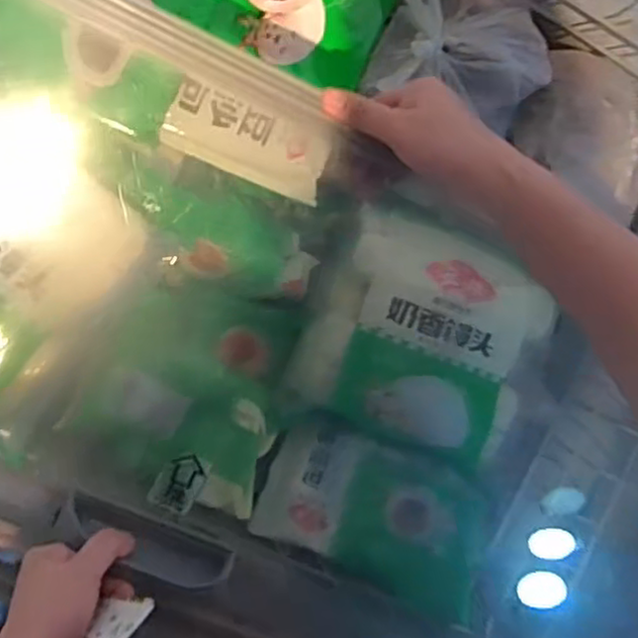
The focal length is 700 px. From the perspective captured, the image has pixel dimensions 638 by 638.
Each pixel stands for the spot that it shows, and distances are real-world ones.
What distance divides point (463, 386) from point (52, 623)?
1.646ft

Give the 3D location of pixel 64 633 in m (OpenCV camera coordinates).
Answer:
(-0.156, 0.188, 0.440)

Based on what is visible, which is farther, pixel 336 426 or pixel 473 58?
pixel 336 426

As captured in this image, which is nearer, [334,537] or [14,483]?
[14,483]

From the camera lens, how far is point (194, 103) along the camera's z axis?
2.229 ft

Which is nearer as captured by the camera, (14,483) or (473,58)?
(14,483)

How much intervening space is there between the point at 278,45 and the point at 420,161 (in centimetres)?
31.2

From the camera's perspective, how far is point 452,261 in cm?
80.1

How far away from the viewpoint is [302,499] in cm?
80.2

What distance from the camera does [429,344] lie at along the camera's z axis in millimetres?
789

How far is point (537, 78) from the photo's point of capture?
73.0cm

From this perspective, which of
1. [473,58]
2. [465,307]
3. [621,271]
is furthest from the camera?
[465,307]

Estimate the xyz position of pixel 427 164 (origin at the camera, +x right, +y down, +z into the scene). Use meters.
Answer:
(0.068, -0.101, 0.456)

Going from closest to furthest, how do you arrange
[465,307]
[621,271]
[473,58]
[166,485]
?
[621,271] → [166,485] → [473,58] → [465,307]

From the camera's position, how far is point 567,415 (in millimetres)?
842

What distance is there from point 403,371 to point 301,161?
250mm

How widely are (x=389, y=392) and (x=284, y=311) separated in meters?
0.15

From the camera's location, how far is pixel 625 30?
798mm

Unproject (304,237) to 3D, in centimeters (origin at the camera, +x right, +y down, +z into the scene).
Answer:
(-2.1, -10.1, 85.9)

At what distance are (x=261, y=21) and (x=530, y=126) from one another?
0.30m

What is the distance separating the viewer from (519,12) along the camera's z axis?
2.422 feet

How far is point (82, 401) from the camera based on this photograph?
27.41 inches

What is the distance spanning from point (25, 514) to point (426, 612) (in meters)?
0.44
